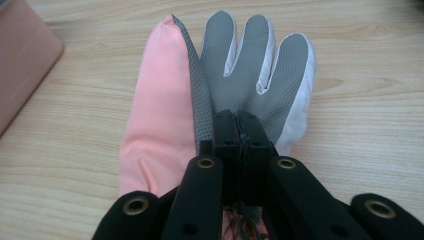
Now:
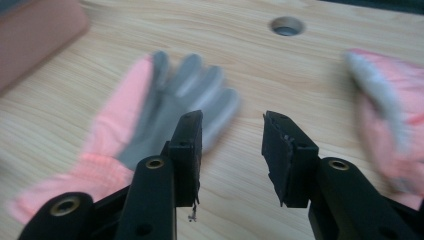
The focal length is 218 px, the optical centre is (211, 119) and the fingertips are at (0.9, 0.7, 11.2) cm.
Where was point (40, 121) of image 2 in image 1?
[47, 181]
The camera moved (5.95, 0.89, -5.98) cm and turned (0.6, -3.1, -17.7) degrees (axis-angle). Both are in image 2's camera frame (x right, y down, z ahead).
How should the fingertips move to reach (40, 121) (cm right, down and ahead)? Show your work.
Same point in image 1: (47, 181)
Lens distortion: small
Without the rotation = (47, 181) rotated by (-0.6, 3.1, 17.7) degrees = (54, 132)
Disparity in x = 54 - 40 = 14 px
Pixels from centre = 54 - 211 = -157 px
Depth = (focal length * move right - pixels from centre * move ahead) / disparity = (218 * 5.95 - (-157) * (-5.98)) / 14 = (1297.1 - 938.86) / 14 = 358.24 / 14 = 25.6 cm
Right of the camera ~ -20.3 cm
Down from the camera ~ 0.2 cm
Offset = (right, down, depth) - fingertips = (-20.3, 0.2, 25.6) - (0.9, 0.7, 11.2) = (-21.2, -0.5, 14.4) cm
Would closing now pinch that exact spot? no
